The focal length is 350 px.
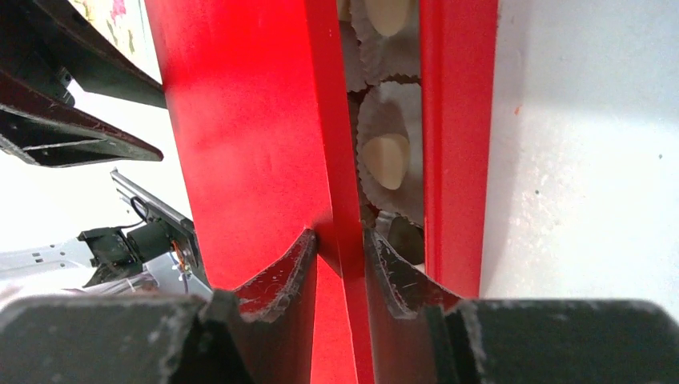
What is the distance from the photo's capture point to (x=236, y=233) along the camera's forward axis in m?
0.219

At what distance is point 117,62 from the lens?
23.6 centimetres

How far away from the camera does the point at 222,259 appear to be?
261mm

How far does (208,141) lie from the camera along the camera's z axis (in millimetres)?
211

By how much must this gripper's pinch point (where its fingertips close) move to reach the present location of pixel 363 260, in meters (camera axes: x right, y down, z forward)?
(0.009, 0.009, -0.013)

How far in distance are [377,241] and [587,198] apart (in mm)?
115

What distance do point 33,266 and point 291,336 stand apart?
562mm

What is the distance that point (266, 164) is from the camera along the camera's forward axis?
0.521ft

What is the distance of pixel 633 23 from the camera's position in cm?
13.2

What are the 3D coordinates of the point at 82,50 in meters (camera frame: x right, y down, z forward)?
(-0.174, -0.096, 0.228)

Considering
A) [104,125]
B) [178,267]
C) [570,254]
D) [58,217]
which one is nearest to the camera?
[570,254]

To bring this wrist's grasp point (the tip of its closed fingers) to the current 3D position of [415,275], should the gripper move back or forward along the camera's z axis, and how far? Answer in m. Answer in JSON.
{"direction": "back", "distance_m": 0.058}

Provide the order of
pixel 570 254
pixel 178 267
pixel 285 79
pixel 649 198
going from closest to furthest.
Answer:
pixel 285 79 < pixel 649 198 < pixel 570 254 < pixel 178 267

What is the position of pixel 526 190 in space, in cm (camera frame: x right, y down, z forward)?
(9.8, -0.1, 18.3)

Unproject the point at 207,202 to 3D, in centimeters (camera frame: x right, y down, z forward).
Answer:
(-9.7, 0.7, 24.9)

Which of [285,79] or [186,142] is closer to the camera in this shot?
[285,79]

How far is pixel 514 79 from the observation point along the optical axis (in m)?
0.167

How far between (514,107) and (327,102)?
0.106m

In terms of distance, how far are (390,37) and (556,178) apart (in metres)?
0.113

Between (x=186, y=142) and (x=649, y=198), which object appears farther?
(x=186, y=142)

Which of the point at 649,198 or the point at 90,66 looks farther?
the point at 90,66

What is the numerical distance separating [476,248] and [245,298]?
0.166 metres

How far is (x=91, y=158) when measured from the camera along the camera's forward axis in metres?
0.240

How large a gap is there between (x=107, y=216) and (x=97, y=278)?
0.368 metres

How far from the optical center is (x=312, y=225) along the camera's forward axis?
14.1 cm

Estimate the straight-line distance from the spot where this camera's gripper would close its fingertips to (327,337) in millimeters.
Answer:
50

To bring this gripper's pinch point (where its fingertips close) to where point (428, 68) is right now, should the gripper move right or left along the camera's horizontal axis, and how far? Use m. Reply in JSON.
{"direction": "right", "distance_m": 0.035}
